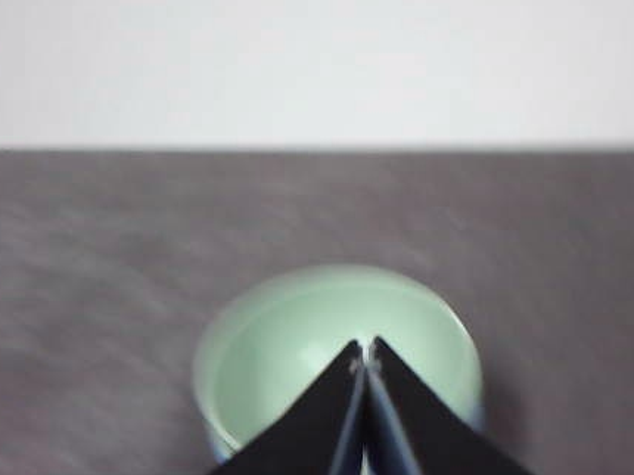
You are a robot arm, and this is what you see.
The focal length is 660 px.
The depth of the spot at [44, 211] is 0.745 m.
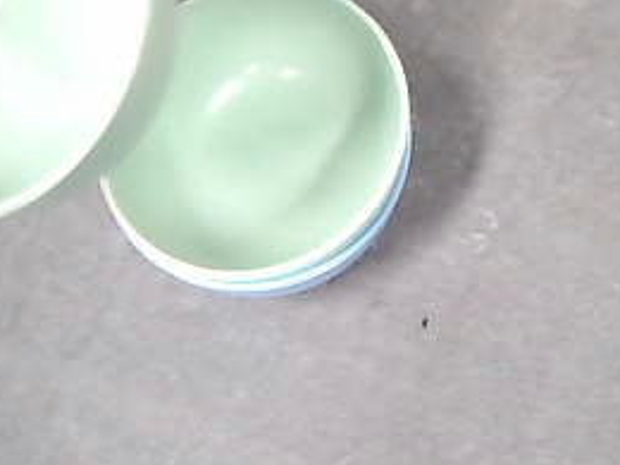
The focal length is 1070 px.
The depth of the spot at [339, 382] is 0.474 m.
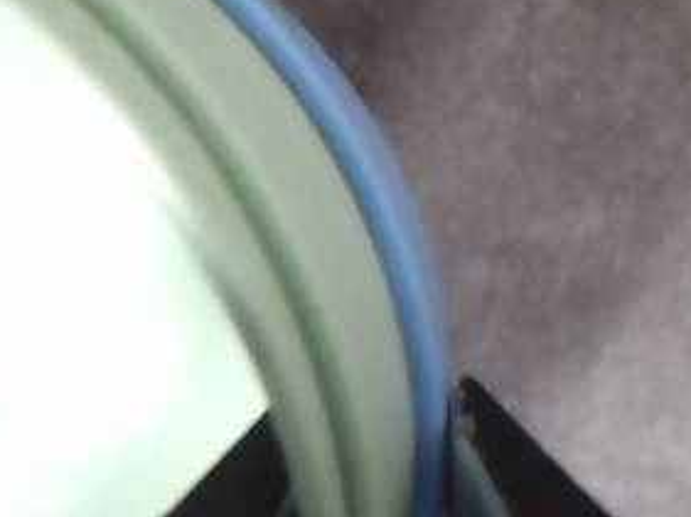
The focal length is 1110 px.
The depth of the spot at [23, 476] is 0.162 m.
